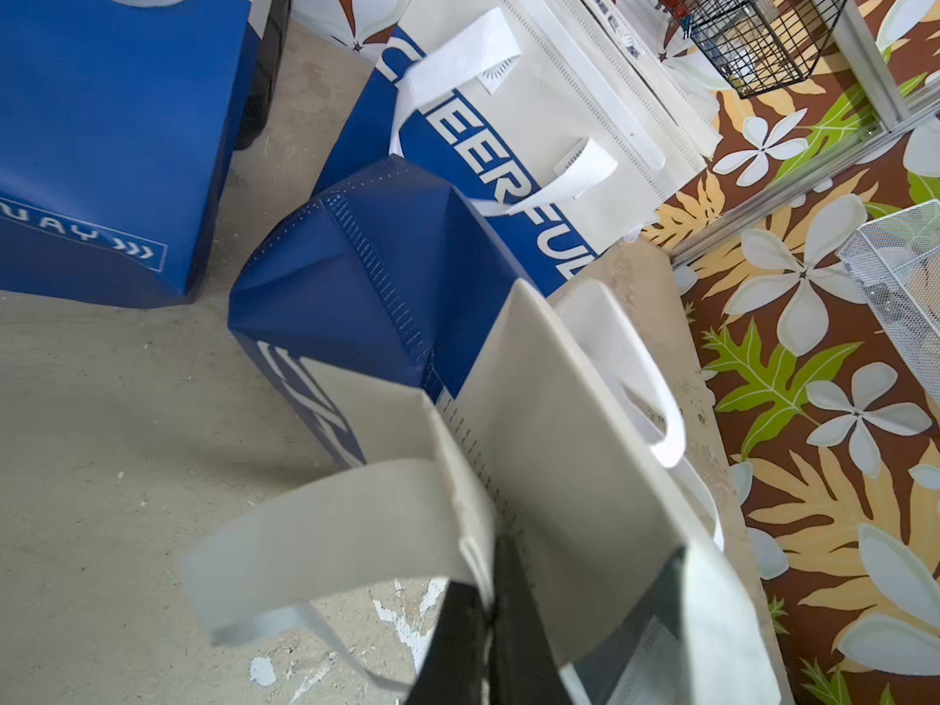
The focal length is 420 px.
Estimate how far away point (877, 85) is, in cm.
60.1
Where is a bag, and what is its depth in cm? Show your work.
Position in the image: (522, 103)
Edge pixels: (386, 47), (672, 193)
Span in the image = √((672 − 386)² + (193 − 47)²) = 321 px
Real span ≈ 20.2 cm
Distance = focal length × real span / span in the image = 420 × 20.2 / 321 = 26.4 cm
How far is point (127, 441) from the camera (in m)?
0.253
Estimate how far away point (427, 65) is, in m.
0.268
